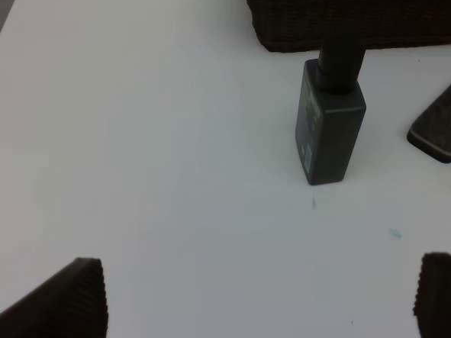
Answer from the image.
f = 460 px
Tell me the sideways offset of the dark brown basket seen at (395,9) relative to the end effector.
14.5 cm to the right
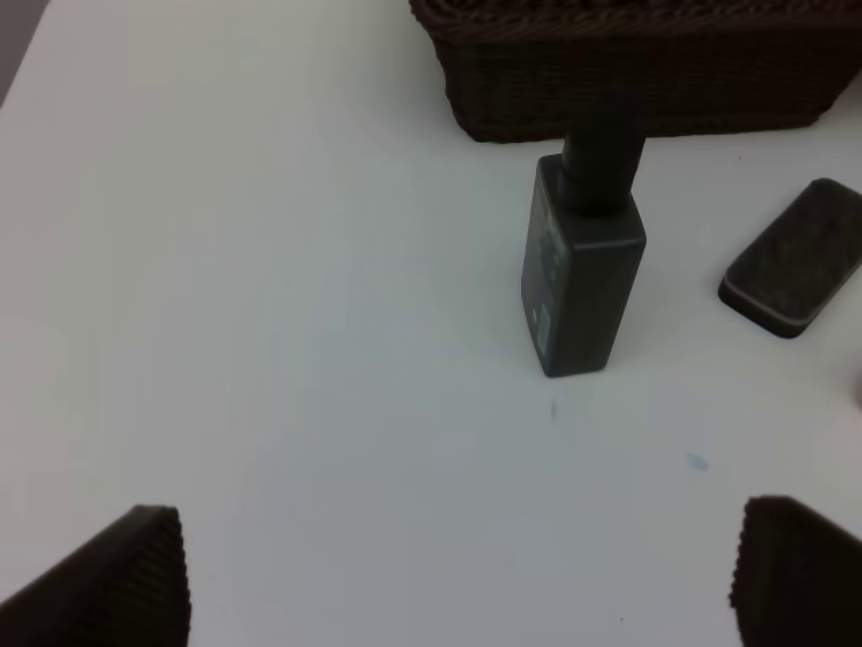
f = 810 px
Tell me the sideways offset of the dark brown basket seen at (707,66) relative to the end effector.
15.1 cm to the right
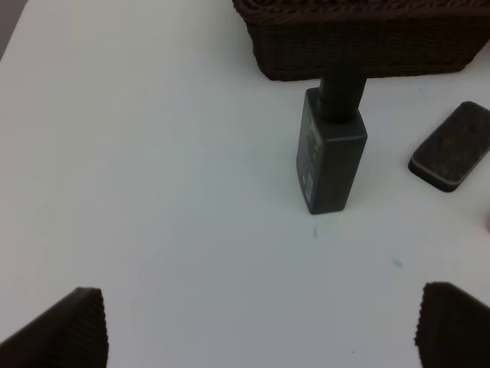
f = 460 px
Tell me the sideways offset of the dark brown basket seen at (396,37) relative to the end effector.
14.5 cm to the right
